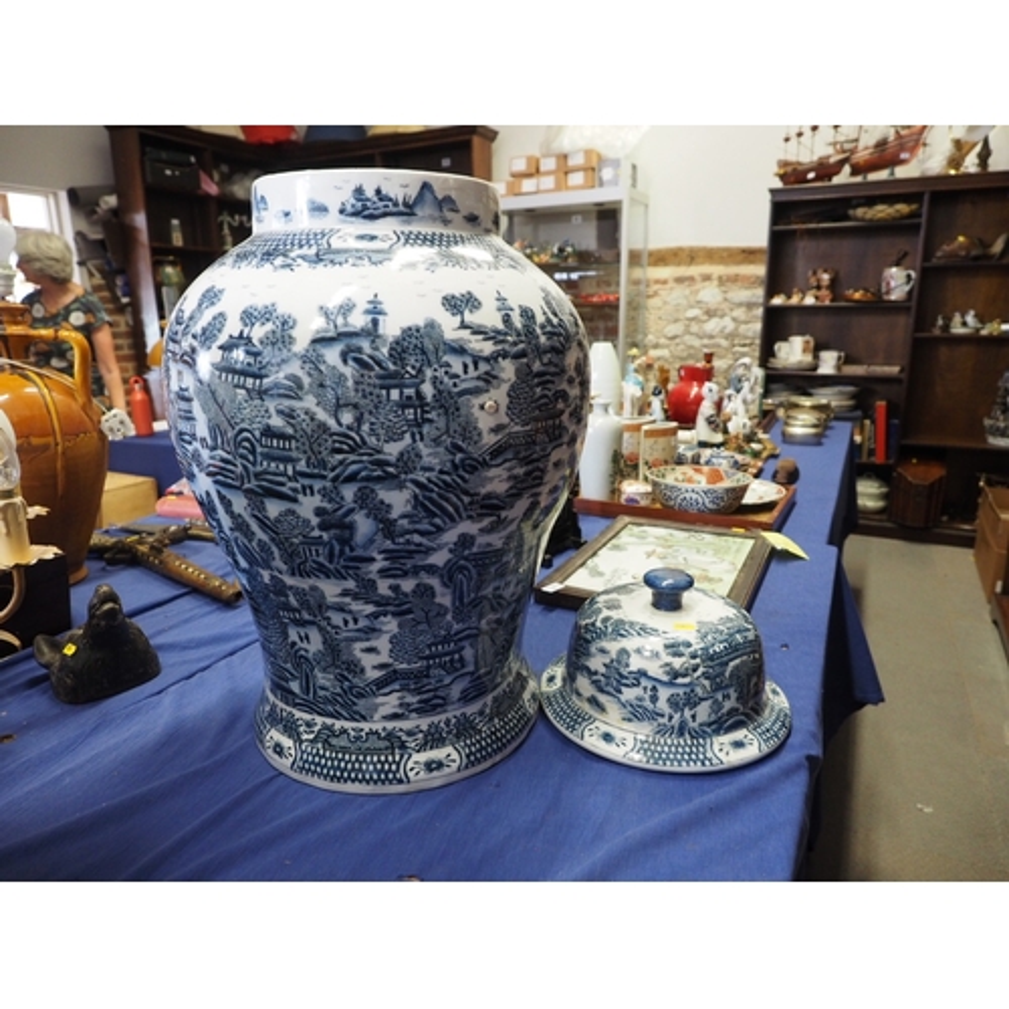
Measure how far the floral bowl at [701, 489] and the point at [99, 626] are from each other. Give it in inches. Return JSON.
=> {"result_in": 43.5}
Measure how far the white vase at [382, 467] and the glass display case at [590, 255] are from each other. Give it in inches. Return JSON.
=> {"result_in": 155.7}
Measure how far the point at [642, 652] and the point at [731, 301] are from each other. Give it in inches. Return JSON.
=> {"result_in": 150.3}
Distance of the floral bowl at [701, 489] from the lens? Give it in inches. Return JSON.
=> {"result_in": 78.6}
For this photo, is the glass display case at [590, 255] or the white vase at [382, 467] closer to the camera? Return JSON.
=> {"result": "white vase"}
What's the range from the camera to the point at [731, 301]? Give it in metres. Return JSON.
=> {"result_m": 4.803}
